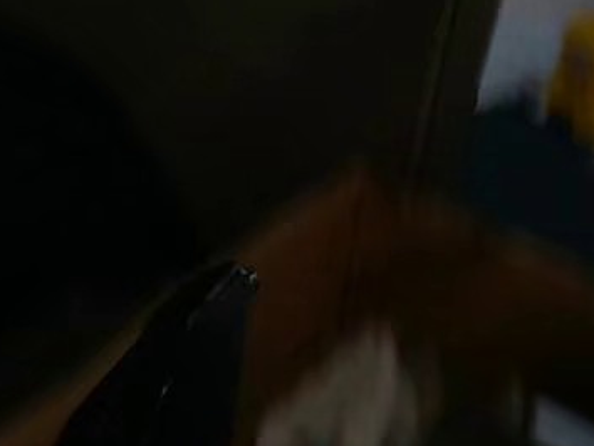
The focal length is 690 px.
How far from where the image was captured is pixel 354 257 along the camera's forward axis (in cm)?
63.4

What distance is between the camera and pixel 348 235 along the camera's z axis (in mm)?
618

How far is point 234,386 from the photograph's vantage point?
0.328 feet

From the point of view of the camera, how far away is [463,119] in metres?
0.70

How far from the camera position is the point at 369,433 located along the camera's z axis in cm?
44.7

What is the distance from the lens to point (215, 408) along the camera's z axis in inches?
3.64

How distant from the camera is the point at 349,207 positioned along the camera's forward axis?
602 millimetres

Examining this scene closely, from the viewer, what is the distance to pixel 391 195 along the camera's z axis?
0.59 meters

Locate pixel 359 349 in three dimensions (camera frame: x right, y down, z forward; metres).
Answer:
(0.048, 0.095, 0.518)

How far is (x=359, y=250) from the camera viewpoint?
628 mm
